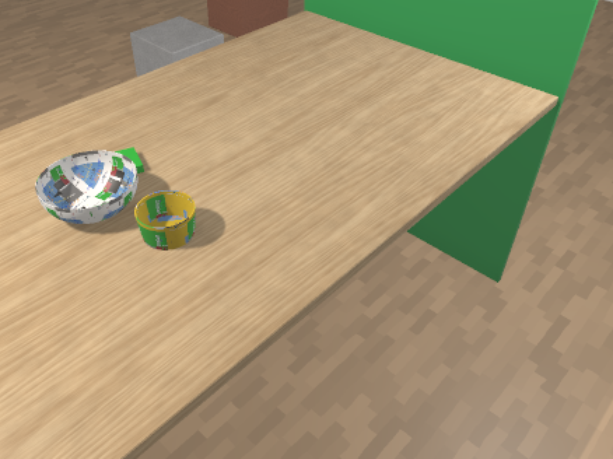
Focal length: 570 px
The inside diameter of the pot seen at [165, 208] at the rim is 11.6 cm.
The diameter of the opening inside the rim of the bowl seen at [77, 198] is 20.7 cm.
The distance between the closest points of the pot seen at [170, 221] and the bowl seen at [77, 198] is 3.2 cm.
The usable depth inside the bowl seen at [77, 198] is 7.7 cm.
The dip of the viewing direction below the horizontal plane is 42°.
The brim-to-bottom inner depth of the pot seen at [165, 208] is 6.2 cm.
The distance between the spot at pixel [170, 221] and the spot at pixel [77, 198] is 23.5 cm.
